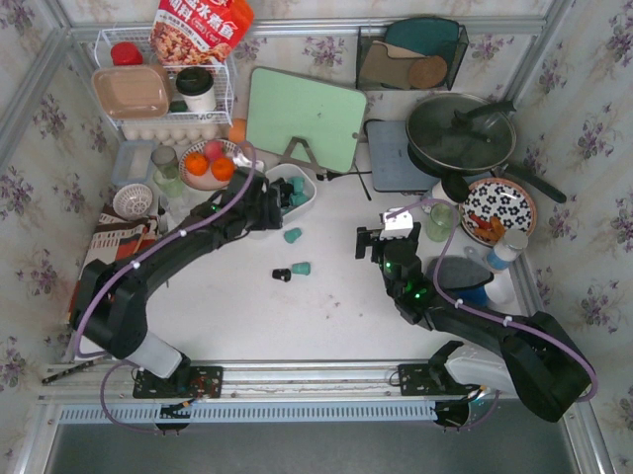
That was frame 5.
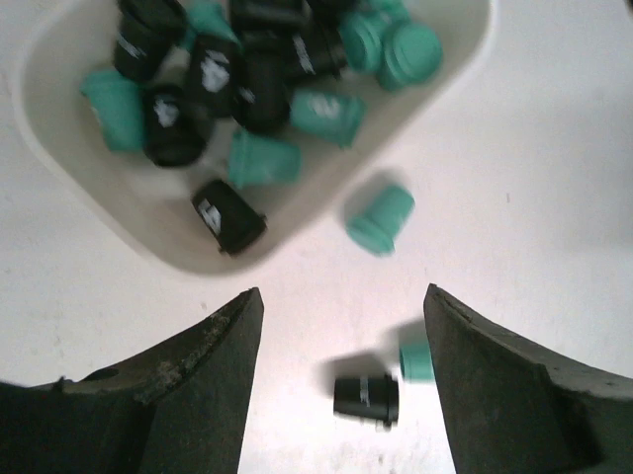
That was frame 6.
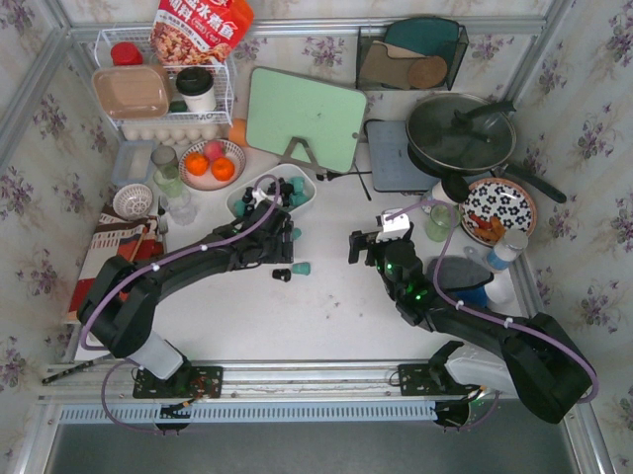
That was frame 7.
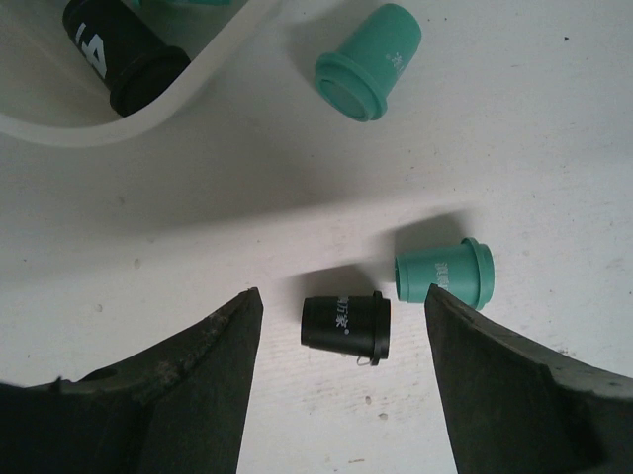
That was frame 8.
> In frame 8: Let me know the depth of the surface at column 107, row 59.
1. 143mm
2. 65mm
1
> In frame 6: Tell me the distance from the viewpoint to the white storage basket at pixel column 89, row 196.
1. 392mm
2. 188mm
2
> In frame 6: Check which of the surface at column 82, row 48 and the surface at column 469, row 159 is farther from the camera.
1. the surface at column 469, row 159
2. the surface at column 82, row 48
1
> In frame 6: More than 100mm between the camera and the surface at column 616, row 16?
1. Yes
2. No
1
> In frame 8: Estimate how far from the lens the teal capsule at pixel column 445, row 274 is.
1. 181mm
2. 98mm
1
